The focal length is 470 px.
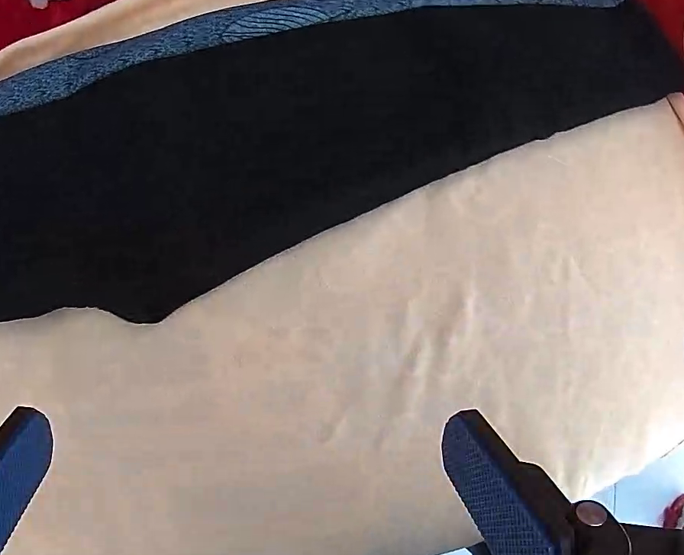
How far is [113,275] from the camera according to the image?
0.907 ft

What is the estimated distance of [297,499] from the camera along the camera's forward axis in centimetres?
28.8

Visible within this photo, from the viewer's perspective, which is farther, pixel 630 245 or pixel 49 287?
pixel 630 245

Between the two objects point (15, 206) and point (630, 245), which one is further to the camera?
point (630, 245)

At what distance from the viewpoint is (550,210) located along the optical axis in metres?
0.340

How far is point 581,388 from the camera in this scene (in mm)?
333

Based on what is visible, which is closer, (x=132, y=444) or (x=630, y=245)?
(x=132, y=444)

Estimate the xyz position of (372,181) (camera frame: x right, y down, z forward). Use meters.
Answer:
(0.021, -0.063, 0.313)

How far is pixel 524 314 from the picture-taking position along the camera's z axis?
12.79 inches

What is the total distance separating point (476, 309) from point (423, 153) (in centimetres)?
11.3

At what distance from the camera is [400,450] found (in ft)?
0.986

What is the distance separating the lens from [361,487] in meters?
0.295

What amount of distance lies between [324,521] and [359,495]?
0.100ft

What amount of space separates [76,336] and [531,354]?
1.030ft

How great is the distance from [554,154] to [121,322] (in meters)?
0.347

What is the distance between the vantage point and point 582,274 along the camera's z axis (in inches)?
13.37

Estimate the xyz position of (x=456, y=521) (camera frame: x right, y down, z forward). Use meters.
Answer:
(0.093, 0.178, 0.311)

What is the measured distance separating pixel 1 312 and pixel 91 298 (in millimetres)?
69

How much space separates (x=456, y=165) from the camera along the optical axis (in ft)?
1.071

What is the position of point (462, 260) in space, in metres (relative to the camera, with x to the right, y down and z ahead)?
(0.083, -0.011, 0.319)

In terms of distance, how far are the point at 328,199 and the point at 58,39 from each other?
0.826 feet
